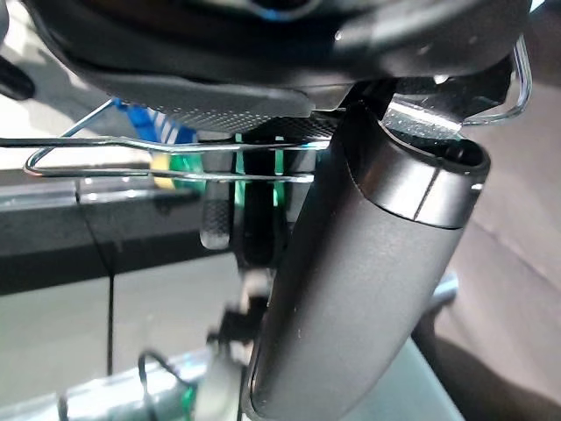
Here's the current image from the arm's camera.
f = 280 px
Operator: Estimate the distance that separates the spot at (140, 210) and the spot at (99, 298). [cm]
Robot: 28.4 cm
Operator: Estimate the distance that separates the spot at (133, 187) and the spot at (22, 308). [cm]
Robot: 42.4 cm
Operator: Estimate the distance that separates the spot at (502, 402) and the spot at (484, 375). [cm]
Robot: 7.9 cm
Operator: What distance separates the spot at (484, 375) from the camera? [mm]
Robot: 927 mm
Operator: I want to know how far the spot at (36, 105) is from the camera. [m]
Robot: 0.617 m
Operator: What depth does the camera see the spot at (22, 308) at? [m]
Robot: 0.713 m
